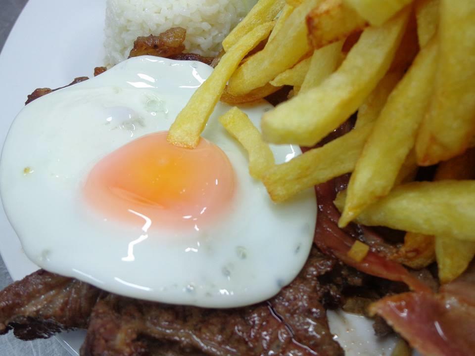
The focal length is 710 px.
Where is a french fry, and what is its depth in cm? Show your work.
Position in the image: (396, 143)
Opposite edges: (344, 226), (436, 43)
Apparent size = √((436 - 344)² + (226 - 43)²) = 205 px
Actual size ≈ 5.6 cm
Depth = focal length × actual size / apparent size = 710 × 5.6 / 205 = 19.4 cm
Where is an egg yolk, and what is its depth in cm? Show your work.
Position in the image: (161, 184)
Opposite edges: (85, 184), (234, 182)
Apparent size = √((234 - 85)² + (184 - 182)²) = 149 px
Actual size ≈ 4.6 cm
Depth = focal length × actual size / apparent size = 710 × 4.6 / 149 = 21.9 cm
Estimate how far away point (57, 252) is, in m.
0.215
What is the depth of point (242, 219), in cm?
22.2
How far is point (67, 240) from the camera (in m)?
0.216
